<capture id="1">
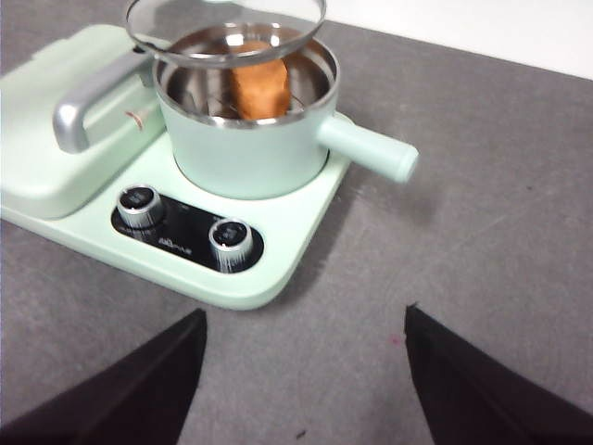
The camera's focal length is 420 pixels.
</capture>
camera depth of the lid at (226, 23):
40cm.
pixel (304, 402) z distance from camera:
32cm.
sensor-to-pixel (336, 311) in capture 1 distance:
37cm.
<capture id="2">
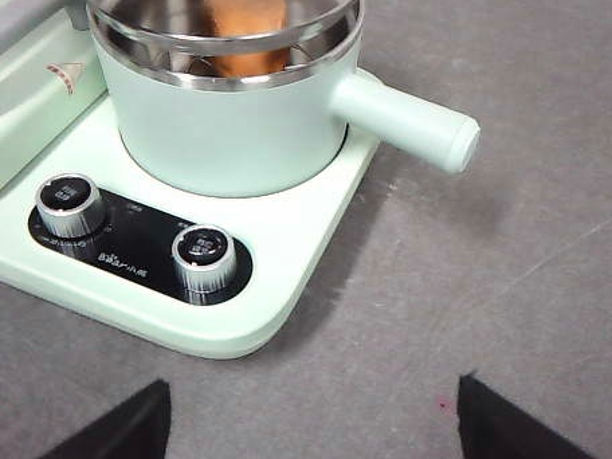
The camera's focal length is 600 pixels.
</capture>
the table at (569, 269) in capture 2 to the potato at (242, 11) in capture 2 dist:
27cm.
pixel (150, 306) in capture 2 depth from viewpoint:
32cm.
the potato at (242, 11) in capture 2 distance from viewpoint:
34cm.
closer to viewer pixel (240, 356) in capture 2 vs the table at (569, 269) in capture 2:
Pixel (240, 356) in capture 2.
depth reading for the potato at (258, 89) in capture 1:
35cm.
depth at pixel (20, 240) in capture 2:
34cm.
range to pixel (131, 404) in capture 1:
8cm.
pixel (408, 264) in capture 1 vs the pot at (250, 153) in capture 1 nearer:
The pot at (250, 153) in capture 1.
